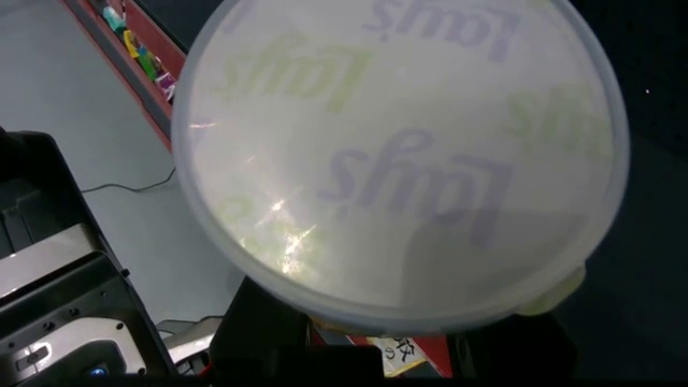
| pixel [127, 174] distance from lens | 141 cm |
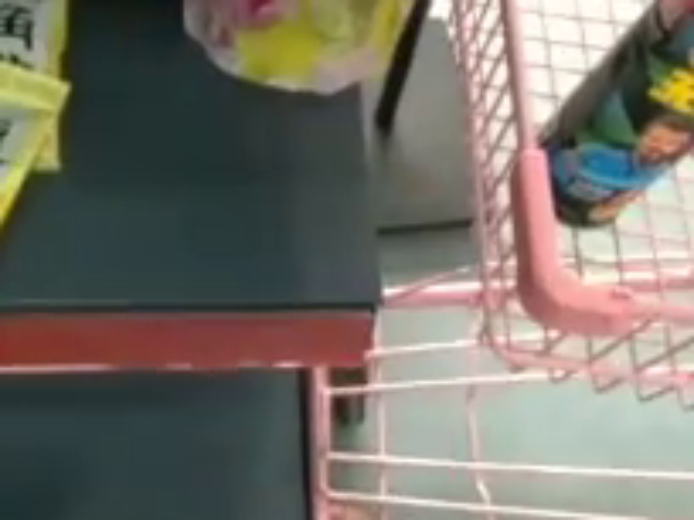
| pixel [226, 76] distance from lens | 76 cm |
